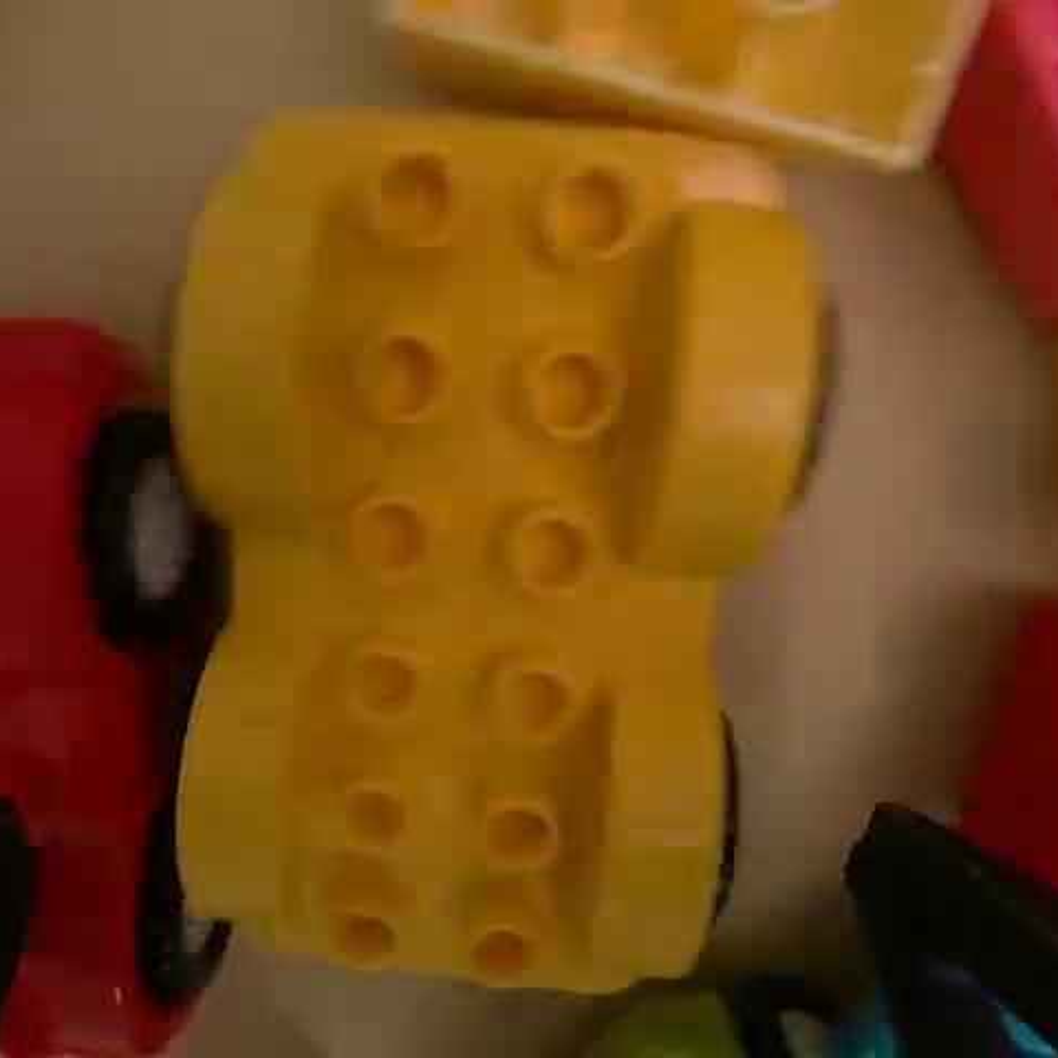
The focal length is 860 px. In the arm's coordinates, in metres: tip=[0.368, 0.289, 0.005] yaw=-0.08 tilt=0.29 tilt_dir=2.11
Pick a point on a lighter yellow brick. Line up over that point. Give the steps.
Lighter yellow brick: at (679, 62)
Spot straight below the gripper: (439, 849)
Error right in the picture: about 0.021 m
Error up in the picture: about 0.079 m
Picture right, in the arm's axes = (cos(yaw), sin(yaw)) = (cos(-0.08), sin(-0.08)) = (0.997, -0.080)
Picture up, in the arm's axes = (-sin(yaw), cos(yaw)) = (0.080, 0.997)
Move = error right * picture right + error up * picture up = 0.021 * (0.997, -0.080) + 0.079 * (0.080, 0.997) = (0.027, 0.077) m
Goal = tip + move = (0.368, 0.289) + (0.027, 0.077) = (0.395, 0.366) m
Distance to move = sqrt(0.027^2 + 0.077^2) = 0.082 m
Lined up before moving (within 0.02 m)? 0.082 >= 0.02, so no
